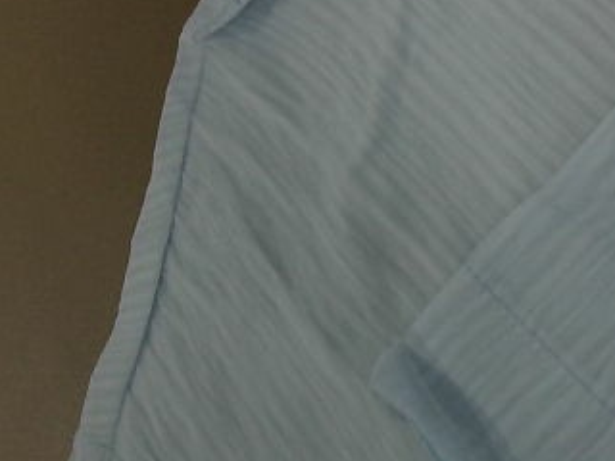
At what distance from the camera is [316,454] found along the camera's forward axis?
0.830 feet

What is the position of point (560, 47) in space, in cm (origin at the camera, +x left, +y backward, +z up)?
(-6.4, -22.0, 4.7)

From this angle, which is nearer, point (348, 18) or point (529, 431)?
point (529, 431)

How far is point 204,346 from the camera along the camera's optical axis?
0.922ft

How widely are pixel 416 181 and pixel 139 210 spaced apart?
0.105 meters

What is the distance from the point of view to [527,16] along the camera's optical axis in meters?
0.227

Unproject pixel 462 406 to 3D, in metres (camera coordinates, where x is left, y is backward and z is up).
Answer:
(-0.039, -0.224, -0.045)

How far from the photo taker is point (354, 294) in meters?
0.249

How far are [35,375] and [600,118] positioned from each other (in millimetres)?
217

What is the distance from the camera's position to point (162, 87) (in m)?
0.301

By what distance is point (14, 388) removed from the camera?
332 millimetres

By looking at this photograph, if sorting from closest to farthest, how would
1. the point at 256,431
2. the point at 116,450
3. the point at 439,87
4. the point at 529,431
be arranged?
1. the point at 529,431
2. the point at 439,87
3. the point at 256,431
4. the point at 116,450

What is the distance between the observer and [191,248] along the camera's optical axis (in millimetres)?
288

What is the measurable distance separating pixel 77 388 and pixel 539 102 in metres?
0.185

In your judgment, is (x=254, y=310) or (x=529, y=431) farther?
(x=254, y=310)

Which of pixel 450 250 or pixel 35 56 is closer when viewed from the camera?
pixel 450 250

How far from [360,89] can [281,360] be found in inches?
3.24

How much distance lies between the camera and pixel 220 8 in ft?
0.940

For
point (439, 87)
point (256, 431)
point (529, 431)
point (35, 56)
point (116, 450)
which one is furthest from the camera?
point (35, 56)

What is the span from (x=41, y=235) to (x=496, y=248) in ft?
0.585

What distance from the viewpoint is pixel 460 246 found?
0.232m

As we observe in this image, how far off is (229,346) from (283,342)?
21mm

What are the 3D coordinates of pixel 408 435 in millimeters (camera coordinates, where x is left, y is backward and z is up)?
(-27, -234, -54)
